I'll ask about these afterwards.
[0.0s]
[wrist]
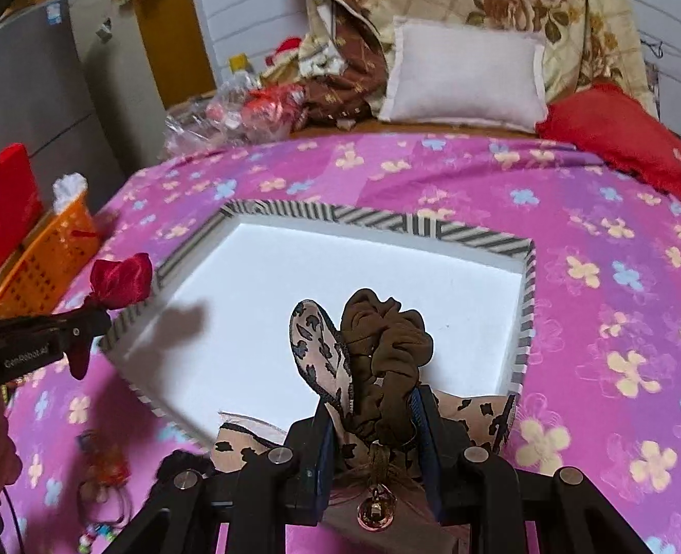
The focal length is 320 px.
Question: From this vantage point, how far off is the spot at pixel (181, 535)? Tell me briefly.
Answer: 0.042 m, roughly.

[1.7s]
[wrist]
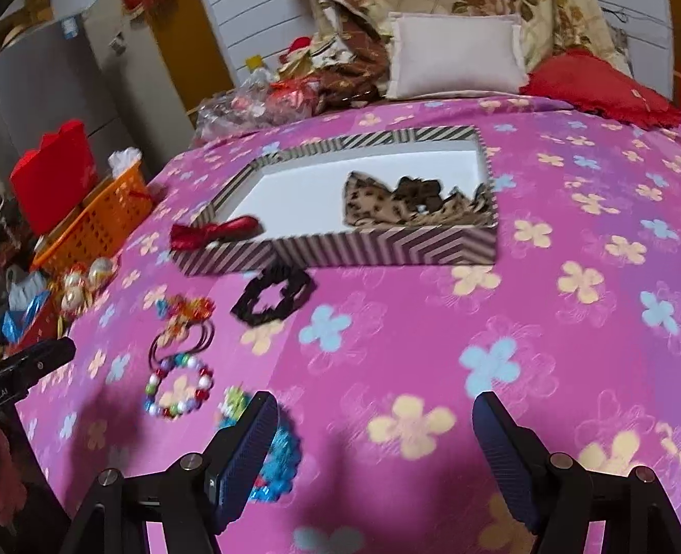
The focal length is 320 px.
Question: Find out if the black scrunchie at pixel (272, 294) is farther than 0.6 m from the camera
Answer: No

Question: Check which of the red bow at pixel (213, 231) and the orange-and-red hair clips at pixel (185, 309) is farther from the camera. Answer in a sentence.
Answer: I think the red bow.

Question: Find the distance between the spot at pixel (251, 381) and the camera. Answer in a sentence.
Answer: I'd say 0.210 m.

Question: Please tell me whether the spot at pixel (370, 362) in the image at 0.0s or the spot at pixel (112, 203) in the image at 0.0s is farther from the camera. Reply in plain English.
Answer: The spot at pixel (112, 203) in the image at 0.0s, by depth.

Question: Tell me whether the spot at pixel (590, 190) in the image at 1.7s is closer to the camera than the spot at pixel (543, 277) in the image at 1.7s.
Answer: No

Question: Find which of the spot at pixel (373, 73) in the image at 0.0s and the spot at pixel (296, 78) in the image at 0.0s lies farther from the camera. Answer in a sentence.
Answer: The spot at pixel (296, 78) in the image at 0.0s is deeper.

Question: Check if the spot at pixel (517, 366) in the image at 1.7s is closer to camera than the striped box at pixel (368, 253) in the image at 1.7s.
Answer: Yes

